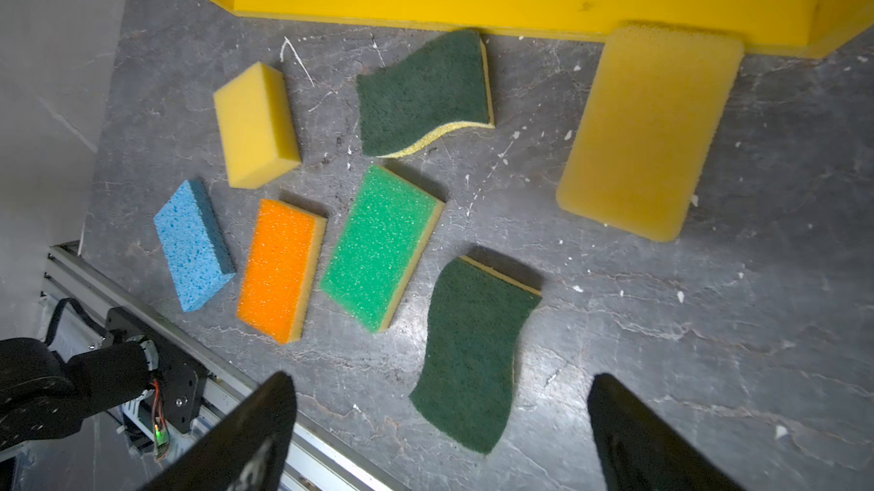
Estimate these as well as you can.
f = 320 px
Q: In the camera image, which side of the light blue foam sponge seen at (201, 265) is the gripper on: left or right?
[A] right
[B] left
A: [A]
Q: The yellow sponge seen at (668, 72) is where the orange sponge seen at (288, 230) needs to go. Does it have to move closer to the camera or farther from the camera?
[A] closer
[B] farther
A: [A]
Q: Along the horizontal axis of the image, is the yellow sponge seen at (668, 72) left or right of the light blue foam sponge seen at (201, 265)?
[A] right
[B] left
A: [A]
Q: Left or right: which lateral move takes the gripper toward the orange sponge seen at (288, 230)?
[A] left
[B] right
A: [A]
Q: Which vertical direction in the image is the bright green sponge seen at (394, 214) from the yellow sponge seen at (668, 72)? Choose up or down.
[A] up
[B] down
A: [B]
